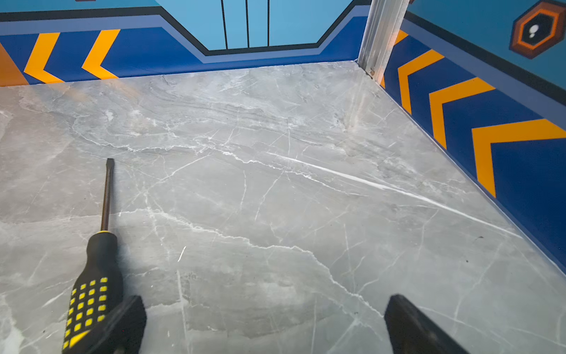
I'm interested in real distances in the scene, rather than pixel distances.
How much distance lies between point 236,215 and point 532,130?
30.6cm

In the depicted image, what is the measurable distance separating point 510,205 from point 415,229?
164mm

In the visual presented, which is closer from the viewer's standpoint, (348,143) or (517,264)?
(517,264)

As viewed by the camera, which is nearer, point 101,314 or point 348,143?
point 101,314

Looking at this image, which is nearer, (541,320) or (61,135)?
(541,320)

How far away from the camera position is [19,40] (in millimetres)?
321

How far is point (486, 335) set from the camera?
16.3cm

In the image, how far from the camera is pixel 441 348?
0.236 ft

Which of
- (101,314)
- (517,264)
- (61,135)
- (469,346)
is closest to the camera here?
(101,314)

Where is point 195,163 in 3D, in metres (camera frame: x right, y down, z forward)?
(-0.093, -0.014, 0.245)

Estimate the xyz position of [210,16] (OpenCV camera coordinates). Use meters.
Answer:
(-0.114, -0.235, 0.361)

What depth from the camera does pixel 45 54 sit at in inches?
13.34

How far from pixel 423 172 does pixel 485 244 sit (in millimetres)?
77

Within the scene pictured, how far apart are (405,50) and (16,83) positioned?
62.8 centimetres

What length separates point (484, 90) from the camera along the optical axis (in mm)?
291

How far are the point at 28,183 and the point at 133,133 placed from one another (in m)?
0.10

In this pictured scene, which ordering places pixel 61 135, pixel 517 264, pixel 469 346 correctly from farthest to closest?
pixel 61 135, pixel 517 264, pixel 469 346

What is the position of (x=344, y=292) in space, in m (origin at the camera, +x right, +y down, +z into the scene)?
(0.043, 0.076, 0.173)

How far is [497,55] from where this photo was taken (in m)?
0.27

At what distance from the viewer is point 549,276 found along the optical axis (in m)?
0.19

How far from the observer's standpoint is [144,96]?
32.1 cm

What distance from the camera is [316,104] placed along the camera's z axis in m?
0.33

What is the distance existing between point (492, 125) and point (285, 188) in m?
0.26
